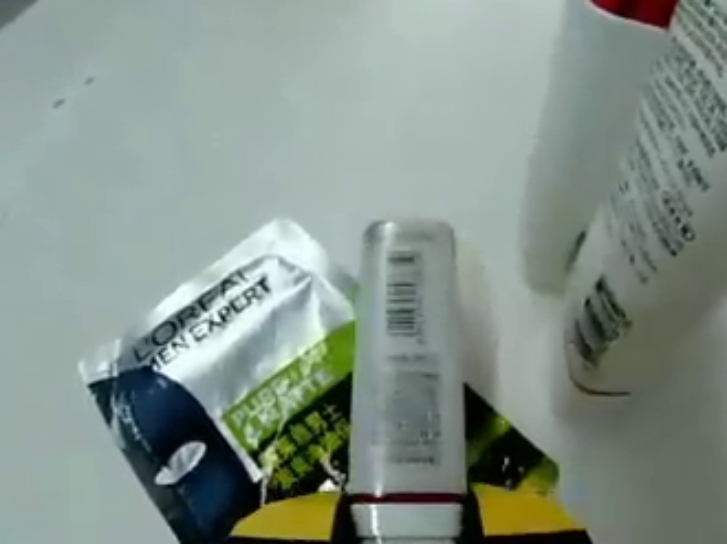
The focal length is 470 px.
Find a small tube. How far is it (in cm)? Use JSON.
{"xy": [406, 483], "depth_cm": 10.2}
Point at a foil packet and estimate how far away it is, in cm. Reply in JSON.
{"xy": [221, 395], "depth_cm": 16.4}
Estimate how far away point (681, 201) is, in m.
0.069
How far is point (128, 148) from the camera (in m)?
0.257
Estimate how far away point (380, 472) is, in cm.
10.4
